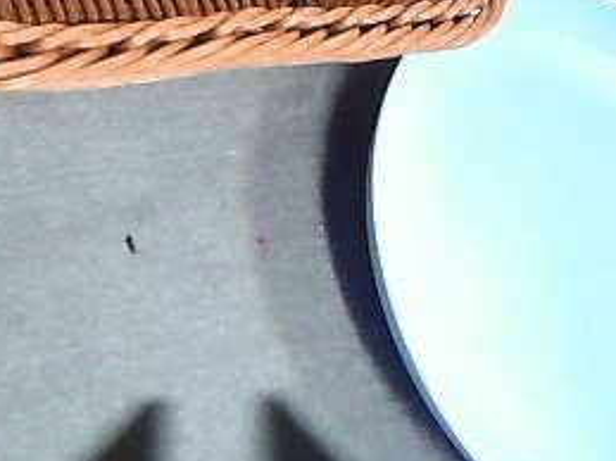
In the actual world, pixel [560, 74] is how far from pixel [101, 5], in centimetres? ~18.9 cm.
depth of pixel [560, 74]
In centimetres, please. ~41.7 cm.
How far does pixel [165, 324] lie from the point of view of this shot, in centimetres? ~30.6 cm.
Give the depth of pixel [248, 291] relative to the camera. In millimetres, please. ~324 mm.
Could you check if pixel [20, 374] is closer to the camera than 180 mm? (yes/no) No.
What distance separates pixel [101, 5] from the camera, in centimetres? ~31.0 cm.
